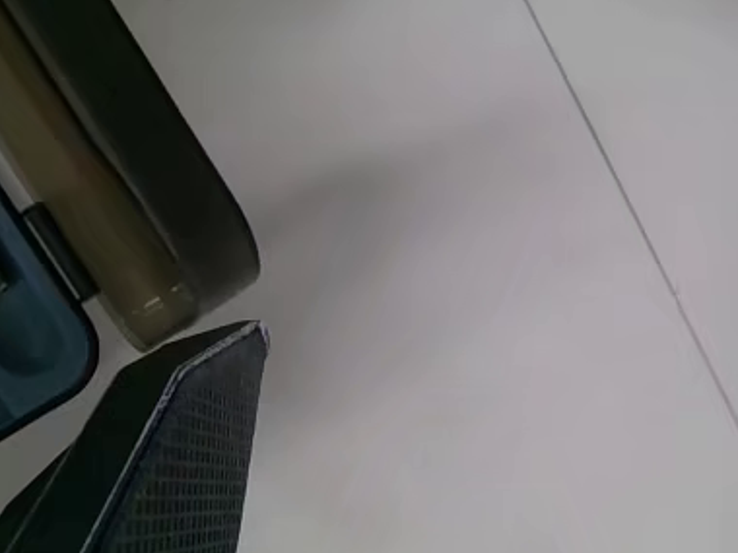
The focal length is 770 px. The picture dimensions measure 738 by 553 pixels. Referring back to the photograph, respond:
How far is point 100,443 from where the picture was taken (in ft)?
0.224

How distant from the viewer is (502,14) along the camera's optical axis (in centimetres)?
31.7

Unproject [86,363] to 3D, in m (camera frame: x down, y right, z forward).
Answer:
(0.022, -0.071, 0.196)

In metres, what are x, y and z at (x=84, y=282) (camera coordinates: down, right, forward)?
(0.002, -0.073, 0.203)

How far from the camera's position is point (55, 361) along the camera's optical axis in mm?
193

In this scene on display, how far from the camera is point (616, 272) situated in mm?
316

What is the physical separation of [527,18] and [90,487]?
0.304 meters

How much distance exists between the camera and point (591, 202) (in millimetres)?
318

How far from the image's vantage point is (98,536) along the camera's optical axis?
0.195ft

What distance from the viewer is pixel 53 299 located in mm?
196

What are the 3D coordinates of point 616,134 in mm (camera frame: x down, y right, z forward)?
(-63, 110, 335)

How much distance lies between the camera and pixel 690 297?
0.336 metres

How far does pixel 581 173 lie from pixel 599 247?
0.032 metres

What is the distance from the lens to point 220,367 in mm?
86
